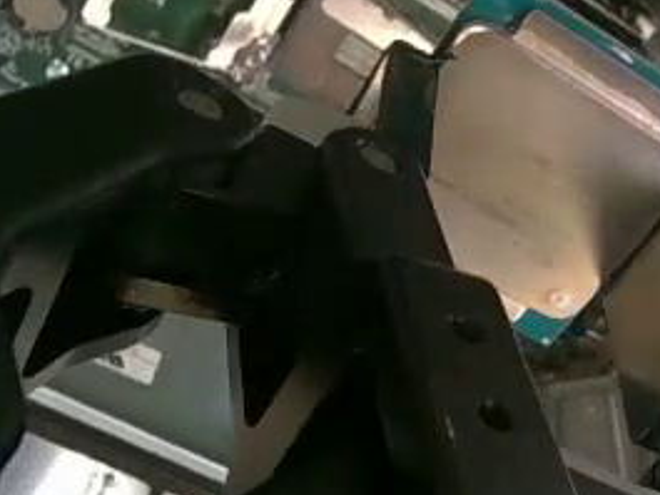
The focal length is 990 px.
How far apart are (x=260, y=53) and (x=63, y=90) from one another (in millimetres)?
305

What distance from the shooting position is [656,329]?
0.446ft

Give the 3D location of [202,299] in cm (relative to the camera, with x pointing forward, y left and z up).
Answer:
(10.8, 1.3, -0.5)

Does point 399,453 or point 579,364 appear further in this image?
point 579,364

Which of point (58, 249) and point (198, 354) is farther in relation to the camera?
point (198, 354)

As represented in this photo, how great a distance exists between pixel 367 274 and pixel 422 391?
0.017m

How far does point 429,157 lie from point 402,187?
0.064 ft

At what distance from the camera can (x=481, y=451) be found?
0.074 m

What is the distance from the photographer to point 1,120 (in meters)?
0.095

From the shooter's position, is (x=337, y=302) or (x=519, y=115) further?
(x=519, y=115)

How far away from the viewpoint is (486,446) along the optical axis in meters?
0.074

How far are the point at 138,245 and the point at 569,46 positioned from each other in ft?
0.218

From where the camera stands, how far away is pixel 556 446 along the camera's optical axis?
0.077m

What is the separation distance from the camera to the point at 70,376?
1.071ft

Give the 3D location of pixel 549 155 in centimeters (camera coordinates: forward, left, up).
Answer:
(14.1, -3.2, 1.3)

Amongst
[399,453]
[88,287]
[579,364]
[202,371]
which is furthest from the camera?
[579,364]

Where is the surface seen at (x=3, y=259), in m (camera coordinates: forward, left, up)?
(0.082, 0.025, -0.001)

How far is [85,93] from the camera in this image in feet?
0.337

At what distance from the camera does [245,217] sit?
107 mm

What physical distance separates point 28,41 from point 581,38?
0.327 metres

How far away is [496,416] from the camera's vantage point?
0.079 metres

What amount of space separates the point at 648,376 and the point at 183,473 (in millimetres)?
218

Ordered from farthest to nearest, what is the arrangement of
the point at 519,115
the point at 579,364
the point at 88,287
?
the point at 579,364 > the point at 519,115 > the point at 88,287
